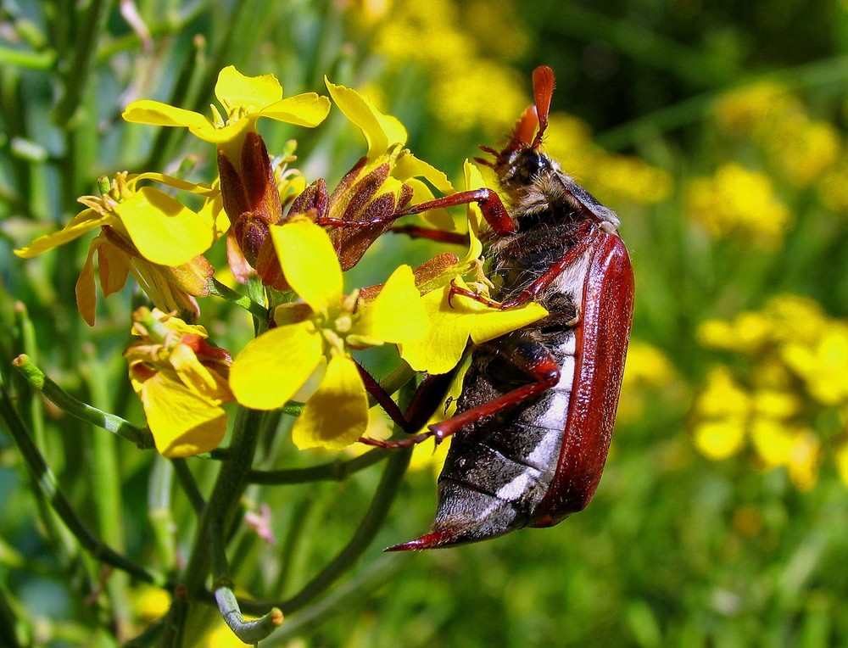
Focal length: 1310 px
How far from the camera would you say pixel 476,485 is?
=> It's 9.8 centimeters away.
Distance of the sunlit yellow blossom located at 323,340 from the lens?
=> Looks like 8.6 centimeters.
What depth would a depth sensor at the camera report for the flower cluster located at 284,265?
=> The camera is 8.3 centimeters from the flower cluster located at 284,265.
